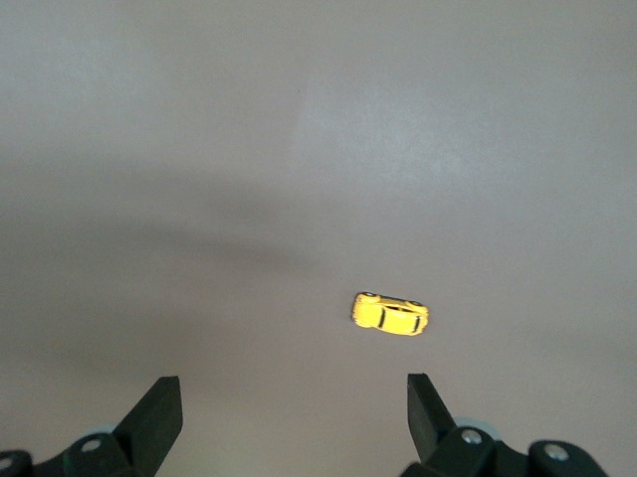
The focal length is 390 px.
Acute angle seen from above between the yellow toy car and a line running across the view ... 5 deg
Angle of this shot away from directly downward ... 11 deg
